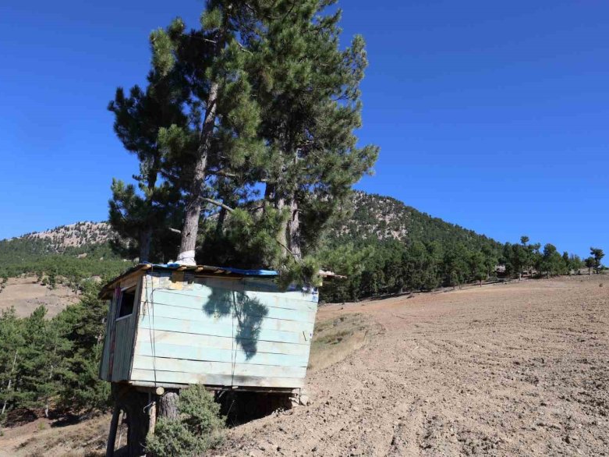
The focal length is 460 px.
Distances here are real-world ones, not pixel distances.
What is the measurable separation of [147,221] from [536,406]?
9.85m

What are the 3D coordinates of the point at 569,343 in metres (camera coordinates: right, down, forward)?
(7.87, 3.41, 13.59)

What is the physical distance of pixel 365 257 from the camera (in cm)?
1037

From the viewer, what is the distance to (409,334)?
23.0 m

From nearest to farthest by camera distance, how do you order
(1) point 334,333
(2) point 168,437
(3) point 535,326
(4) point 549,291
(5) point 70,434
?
(2) point 168,437
(3) point 535,326
(5) point 70,434
(1) point 334,333
(4) point 549,291

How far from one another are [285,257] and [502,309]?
2160 centimetres

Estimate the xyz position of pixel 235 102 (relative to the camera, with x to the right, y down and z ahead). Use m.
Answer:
(-1.59, -2.93, 10.79)

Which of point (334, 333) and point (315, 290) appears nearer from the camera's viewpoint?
point (315, 290)

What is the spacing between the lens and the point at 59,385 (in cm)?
3685

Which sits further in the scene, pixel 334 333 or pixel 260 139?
pixel 334 333

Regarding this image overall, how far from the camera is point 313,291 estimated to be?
445 inches

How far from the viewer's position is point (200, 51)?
518 inches

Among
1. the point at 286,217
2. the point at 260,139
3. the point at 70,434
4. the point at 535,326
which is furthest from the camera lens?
the point at 70,434

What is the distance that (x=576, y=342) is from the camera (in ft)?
44.2

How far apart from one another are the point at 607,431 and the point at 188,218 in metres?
9.27

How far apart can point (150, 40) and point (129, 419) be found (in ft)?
31.2

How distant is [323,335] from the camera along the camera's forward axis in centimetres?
2994

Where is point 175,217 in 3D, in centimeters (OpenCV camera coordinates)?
(-355, -31, 1274)

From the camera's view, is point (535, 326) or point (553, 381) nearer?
point (553, 381)

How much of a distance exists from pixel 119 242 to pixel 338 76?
26.9 ft

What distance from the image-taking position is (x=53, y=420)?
3673 centimetres

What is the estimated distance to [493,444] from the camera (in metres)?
6.78

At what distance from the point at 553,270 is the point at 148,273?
73486 millimetres
